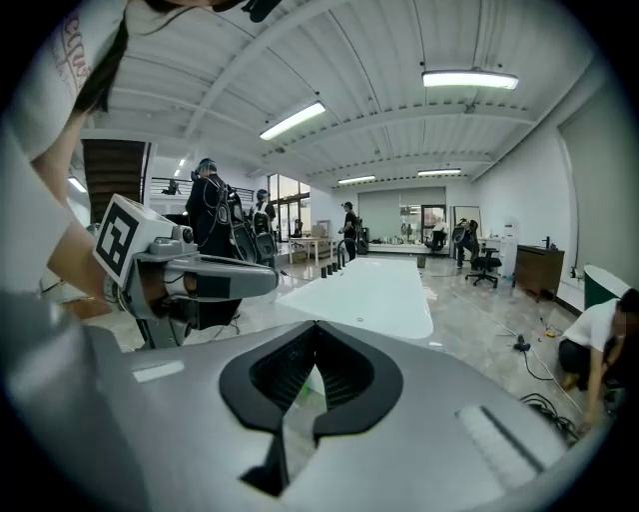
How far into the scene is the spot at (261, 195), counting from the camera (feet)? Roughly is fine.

approximately 9 ft

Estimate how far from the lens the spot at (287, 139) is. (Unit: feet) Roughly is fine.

approximately 8 ft

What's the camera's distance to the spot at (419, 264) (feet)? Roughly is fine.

approximately 11 ft

